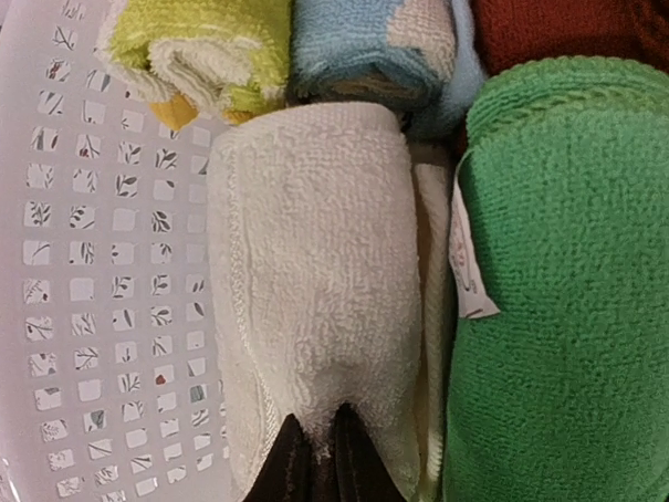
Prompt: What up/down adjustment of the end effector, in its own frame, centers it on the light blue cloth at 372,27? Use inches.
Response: The TCP, moving up or down in the gripper's frame to center on the light blue cloth at 372,27, needs to go 3.8 in up.

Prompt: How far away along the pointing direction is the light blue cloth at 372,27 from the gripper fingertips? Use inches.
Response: It's 1.1 in.

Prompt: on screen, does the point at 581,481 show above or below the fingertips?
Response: In the image, the point at 581,481 is below the fingertips.

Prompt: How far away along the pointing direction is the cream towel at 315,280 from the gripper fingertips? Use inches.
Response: It's 0.3 in.

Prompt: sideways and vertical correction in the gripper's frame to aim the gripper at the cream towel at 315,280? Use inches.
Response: The alignment correction needed for the cream towel at 315,280 in the gripper's frame is 0.1 in left and 1.7 in up.

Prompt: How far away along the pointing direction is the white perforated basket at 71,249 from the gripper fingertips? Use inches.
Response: It's 0.7 in.

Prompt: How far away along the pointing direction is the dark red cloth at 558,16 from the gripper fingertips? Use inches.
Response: It's 0.6 in.

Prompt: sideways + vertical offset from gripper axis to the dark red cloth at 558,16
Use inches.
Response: The alignment correction needed for the dark red cloth at 558,16 in the gripper's own frame is 2.1 in right and 4.1 in up.

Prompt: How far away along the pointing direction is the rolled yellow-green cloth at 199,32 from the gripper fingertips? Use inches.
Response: It's 0.9 in.

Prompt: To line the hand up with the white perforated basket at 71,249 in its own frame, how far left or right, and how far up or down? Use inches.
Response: The gripper should go 2.8 in left and 1.8 in up.

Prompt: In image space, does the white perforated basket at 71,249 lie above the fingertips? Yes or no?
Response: Yes.

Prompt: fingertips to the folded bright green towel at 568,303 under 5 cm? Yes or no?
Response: No.

